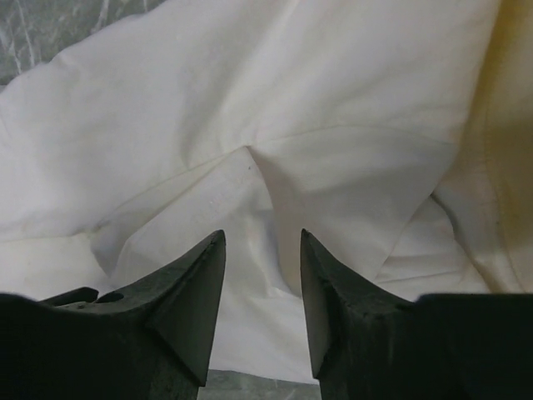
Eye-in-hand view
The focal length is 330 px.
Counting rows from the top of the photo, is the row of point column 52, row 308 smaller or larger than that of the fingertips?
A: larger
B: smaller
A

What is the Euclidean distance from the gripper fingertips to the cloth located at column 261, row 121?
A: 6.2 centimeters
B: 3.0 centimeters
A

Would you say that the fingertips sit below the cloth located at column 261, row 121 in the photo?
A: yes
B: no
A

